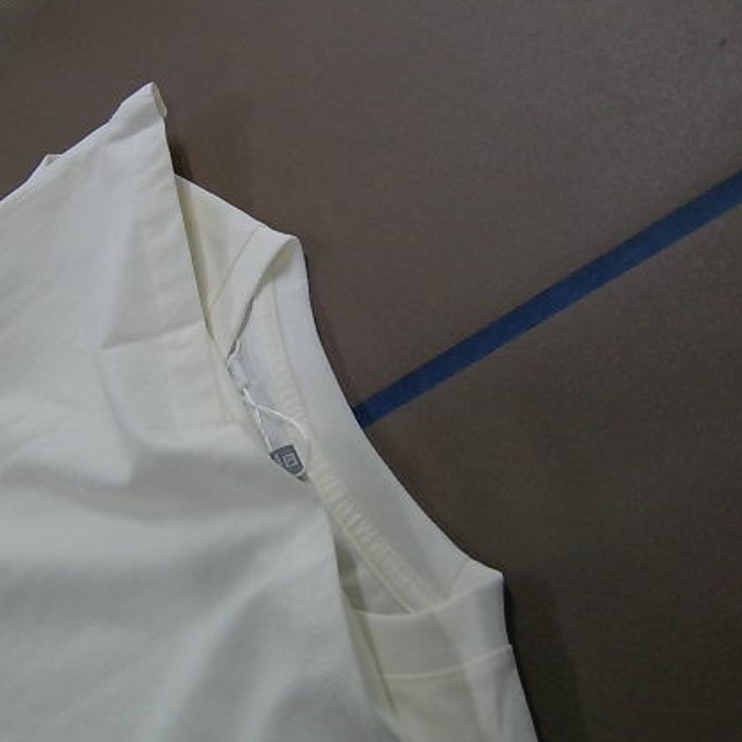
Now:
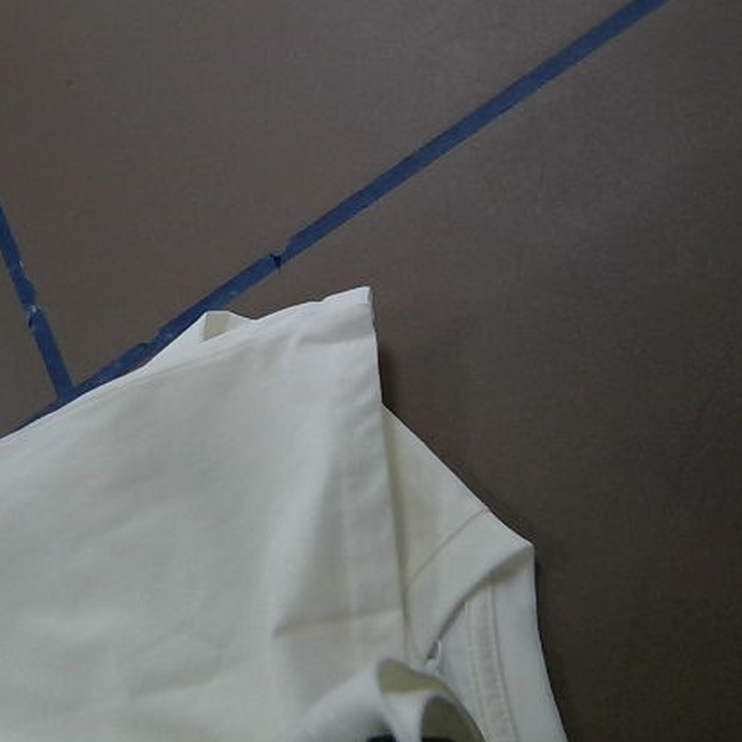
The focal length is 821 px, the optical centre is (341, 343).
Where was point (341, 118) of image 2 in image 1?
[341, 307]
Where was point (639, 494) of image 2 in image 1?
out of view
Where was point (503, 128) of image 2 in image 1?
[525, 351]
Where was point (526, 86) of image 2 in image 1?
[559, 294]
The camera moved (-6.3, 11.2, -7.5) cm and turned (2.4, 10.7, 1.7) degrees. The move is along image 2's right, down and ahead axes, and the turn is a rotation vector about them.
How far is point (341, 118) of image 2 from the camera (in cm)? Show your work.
Match in image 1: (341, 307)
Lens distortion: small
With the camera's turn undone = (341, 307) rotated by (-2.4, -10.7, -1.7) degrees = (185, 343)
Shift in y = 343 - 118 = 225 px
Pixels from centre = 343 - 343 = 0 px
Depth = (focal length * move down - pixels from centre * move ahead) / shift = (821 * 11.2 - 0 * (-7.5)) / 225 = (9195.2 - 0) / 225 = 9195.2 / 225 = 40.9 cm
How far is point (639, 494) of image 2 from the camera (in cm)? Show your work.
Match in image 1: out of view, so can't triangulate
Depth by eye ≈ 30.5 cm
